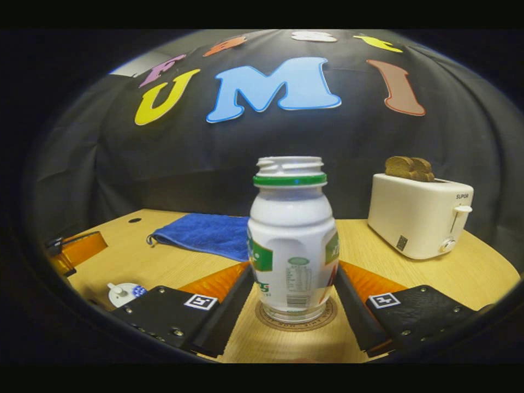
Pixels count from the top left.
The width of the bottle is 2 in.
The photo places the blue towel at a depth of 12 in.
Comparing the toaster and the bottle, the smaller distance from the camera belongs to the bottle.
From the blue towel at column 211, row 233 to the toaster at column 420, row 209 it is 14 in.
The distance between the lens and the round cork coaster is 5 in.
